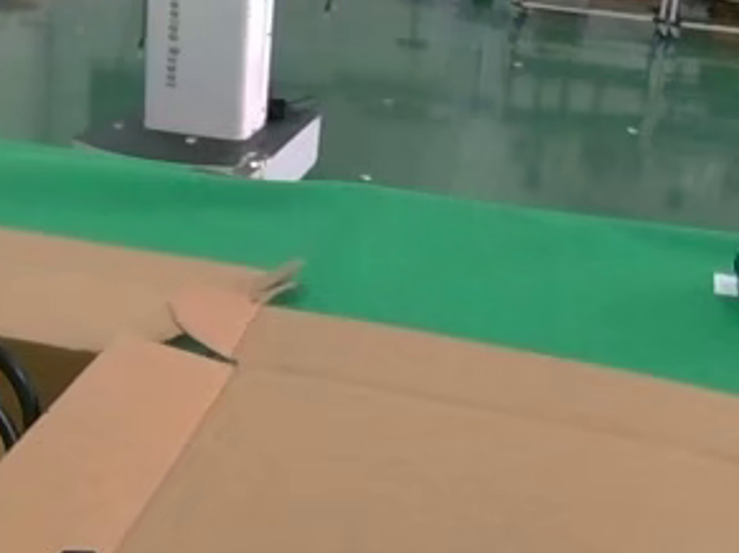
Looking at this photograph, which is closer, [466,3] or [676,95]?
[676,95]

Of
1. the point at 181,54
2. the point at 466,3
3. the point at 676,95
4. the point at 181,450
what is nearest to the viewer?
the point at 181,450

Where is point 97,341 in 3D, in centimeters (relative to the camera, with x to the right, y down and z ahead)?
(-12.7, 3.0, 47.2)

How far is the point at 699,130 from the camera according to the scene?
408.2 cm

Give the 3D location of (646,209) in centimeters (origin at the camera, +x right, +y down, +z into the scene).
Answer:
(90.4, -22.3, 324.5)

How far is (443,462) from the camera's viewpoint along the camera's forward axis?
1.415 feet

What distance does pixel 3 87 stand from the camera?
394.3 cm

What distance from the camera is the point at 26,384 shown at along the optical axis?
0.408 metres

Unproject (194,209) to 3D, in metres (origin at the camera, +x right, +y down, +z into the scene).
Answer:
(-0.134, -0.052, 0.763)

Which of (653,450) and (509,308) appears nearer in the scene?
(653,450)

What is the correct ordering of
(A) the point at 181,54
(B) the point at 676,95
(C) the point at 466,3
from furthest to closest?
(C) the point at 466,3
(B) the point at 676,95
(A) the point at 181,54

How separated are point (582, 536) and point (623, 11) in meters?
6.004

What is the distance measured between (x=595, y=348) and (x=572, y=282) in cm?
9.3

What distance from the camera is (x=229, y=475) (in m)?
0.399

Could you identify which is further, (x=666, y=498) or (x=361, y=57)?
(x=361, y=57)

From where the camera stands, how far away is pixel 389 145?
142.39 inches

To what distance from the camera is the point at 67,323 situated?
1.632 ft

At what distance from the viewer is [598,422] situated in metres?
0.483

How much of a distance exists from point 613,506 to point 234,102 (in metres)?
2.279

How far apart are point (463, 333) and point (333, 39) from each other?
4.592m

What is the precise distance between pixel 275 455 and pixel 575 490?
12.4 cm

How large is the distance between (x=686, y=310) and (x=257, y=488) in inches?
14.83

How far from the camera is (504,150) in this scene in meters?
3.688
